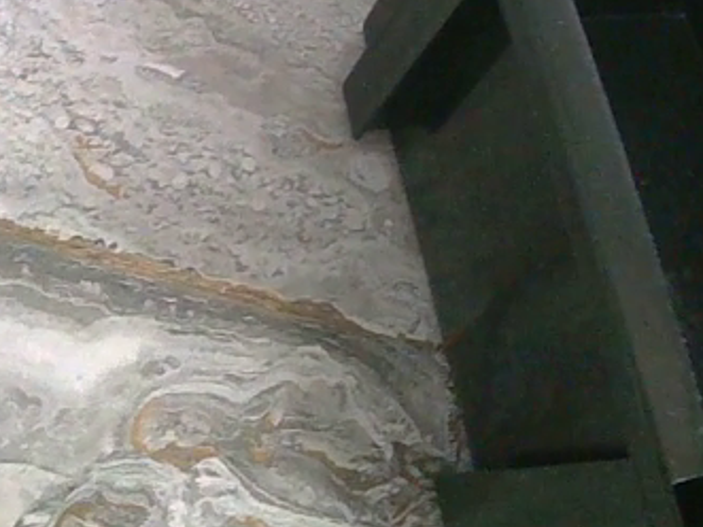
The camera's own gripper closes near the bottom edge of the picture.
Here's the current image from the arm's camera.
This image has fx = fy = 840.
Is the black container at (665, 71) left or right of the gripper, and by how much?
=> 3.8 in right
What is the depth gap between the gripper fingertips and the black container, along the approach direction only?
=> 6.0 in
